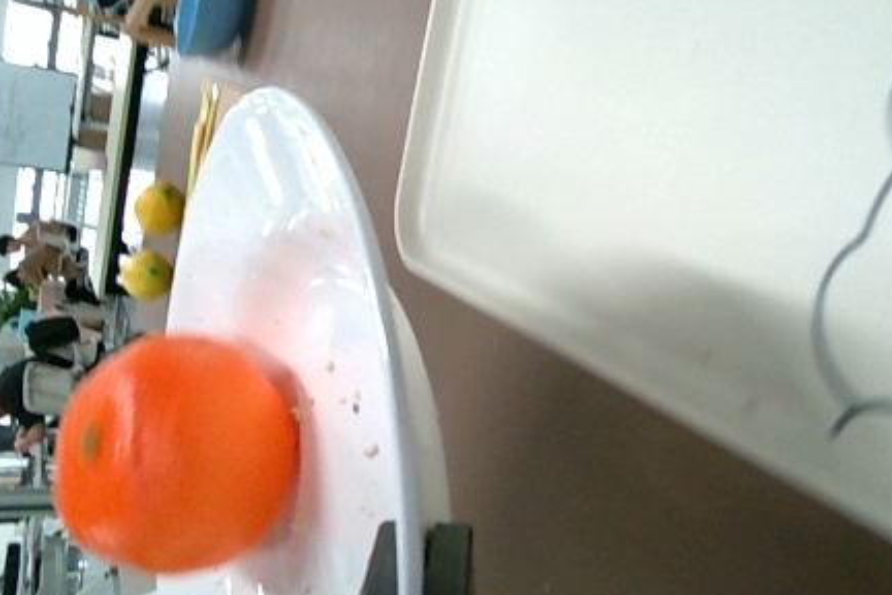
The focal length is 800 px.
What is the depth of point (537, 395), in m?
0.300
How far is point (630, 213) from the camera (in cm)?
26.2
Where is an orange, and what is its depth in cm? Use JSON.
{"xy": [176, 470], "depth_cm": 23.0}
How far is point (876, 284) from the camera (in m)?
0.182
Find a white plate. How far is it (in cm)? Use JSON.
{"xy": [277, 273], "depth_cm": 24.7}
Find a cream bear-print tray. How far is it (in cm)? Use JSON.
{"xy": [773, 135], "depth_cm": 21.3}
